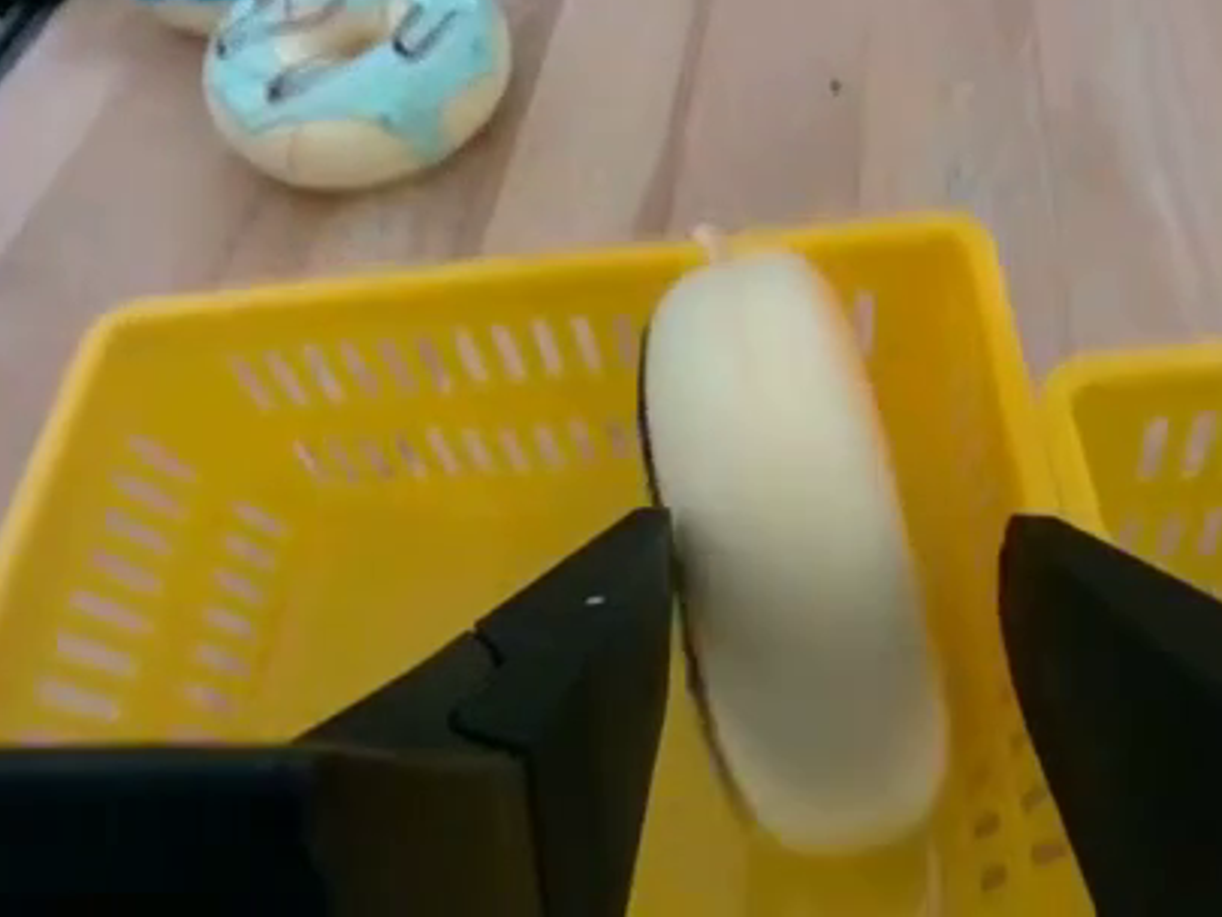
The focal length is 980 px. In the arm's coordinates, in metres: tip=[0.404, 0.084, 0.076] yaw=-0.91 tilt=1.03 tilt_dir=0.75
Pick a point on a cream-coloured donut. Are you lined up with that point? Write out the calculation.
Cream-coloured donut: pixel (789, 532)
Where the gripper would land if lowered vertically: (832, 548)
Error right in the picture ≈ -0.005 m
Error up in the picture ≈ -0.001 m
Picture right, in the arm's axes = (cos(yaw), sin(yaw)) = (cos(-0.91), sin(-0.91)) = (0.614, -0.790)
Picture up, in the arm's axes = (-sin(yaw), cos(yaw)) = (0.790, 0.614)
Move = error right × picture right + error up × picture up = -0.005 × (0.614, -0.790) + (-0.001) × (0.790, 0.614) = (-0.004, 0.003) m
Goal = tip + move = (0.404, 0.084) + (-0.004, 0.003) = (0.400, 0.087) m
Length of the move = √((-0.004)² + 0.003²) = 0.005 m
Lined up (within 0.02 m)? 0.005 < 0.02, so yes
